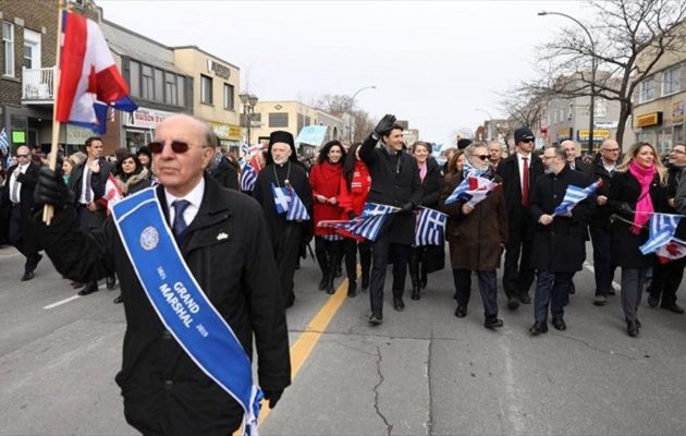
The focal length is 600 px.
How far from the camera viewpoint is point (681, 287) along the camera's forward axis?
8180 millimetres

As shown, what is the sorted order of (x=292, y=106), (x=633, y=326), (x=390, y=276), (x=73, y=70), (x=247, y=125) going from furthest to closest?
(x=292, y=106) > (x=247, y=125) > (x=390, y=276) > (x=633, y=326) > (x=73, y=70)

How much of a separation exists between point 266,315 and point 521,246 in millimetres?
6084

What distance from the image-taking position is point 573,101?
178 ft

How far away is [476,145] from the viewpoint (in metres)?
6.23

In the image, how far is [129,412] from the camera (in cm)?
230

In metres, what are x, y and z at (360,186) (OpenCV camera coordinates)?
(0.22, -0.38, 7.22)

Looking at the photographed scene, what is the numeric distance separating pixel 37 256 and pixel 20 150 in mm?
1535

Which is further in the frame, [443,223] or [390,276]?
[390,276]

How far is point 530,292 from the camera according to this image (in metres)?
7.83

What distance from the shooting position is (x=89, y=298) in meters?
7.37

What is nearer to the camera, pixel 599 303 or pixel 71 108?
pixel 71 108

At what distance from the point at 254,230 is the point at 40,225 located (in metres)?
0.84

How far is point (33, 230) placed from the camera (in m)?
2.42

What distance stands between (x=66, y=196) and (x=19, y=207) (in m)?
7.54

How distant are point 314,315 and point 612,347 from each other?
2960 millimetres

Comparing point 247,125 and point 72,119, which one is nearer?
point 72,119

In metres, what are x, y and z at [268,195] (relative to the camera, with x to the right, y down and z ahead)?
(-0.84, -0.25, 6.72)

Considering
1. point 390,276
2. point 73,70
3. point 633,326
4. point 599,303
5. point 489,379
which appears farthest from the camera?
point 390,276

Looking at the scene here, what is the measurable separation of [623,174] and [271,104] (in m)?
64.1

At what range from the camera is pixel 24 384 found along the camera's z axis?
14.8ft

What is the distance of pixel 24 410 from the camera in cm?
402

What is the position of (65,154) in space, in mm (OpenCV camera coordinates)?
(-7839, -1802, 16875)
